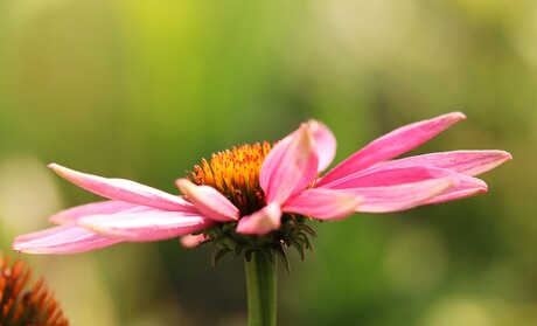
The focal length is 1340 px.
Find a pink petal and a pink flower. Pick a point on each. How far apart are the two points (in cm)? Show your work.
Pink petal: at (397, 178), depth: about 26.5 cm
Pink flower: at (269, 193), depth: about 26.6 cm
Gap across the image: about 2.6 cm
Depth gap = 26.6 - 26.5 = 0.1 cm
Straight-line distance = sqrt(gap across the image^2 + depth gap^2) = sqrt(2.6^2 + 0.1^2) = 2.6 cm
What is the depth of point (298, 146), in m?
0.25
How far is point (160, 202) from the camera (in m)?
0.27
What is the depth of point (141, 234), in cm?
24.4
